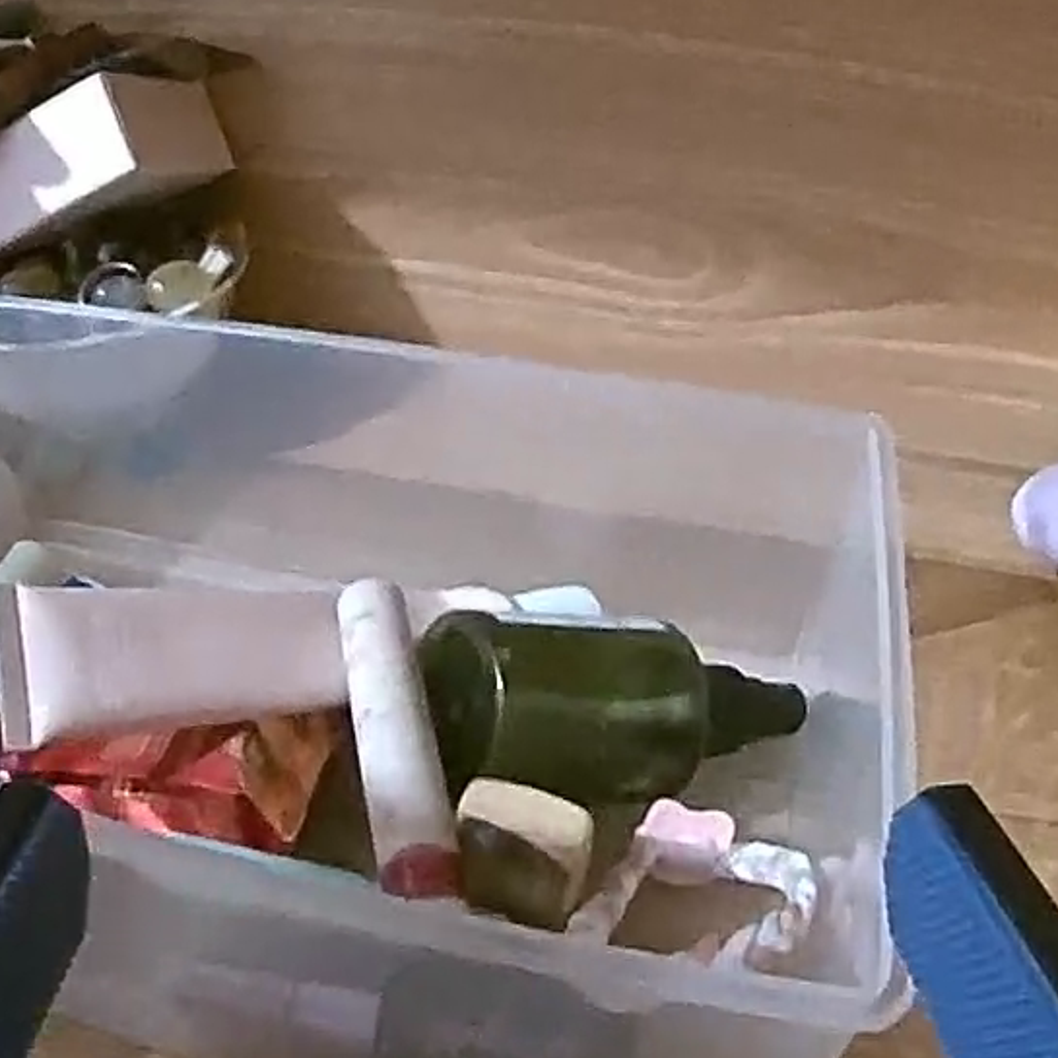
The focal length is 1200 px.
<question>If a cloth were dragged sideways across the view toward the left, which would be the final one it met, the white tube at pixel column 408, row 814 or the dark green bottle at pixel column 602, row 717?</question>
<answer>the white tube</answer>
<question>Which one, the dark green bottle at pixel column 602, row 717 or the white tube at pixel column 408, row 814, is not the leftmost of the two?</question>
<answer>the dark green bottle</answer>
